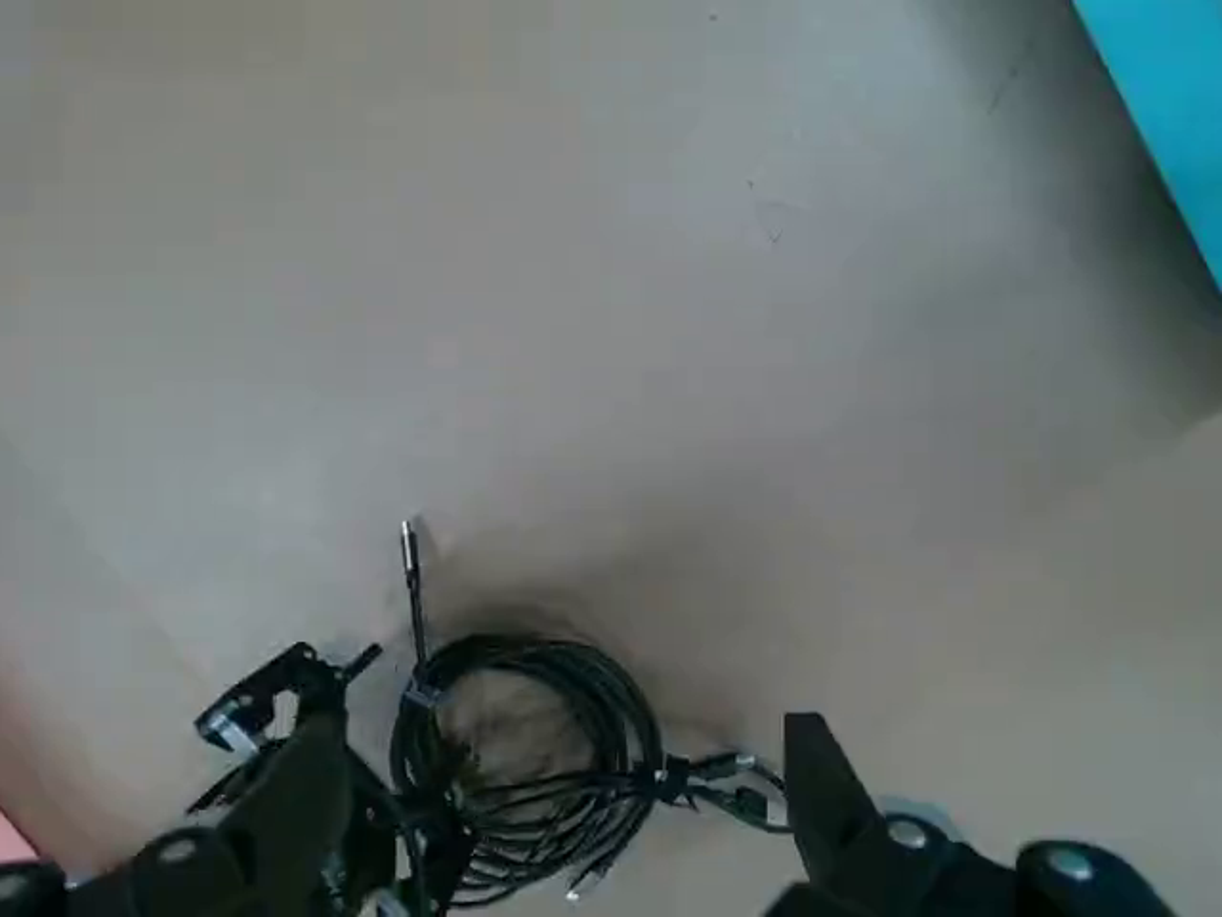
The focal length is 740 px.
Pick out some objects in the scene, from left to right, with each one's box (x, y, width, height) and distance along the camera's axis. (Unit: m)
1. black metal clamp: [195, 642, 187, 115]; 0.396 m
2. coiled black cable: [390, 634, 399, 273]; 0.434 m

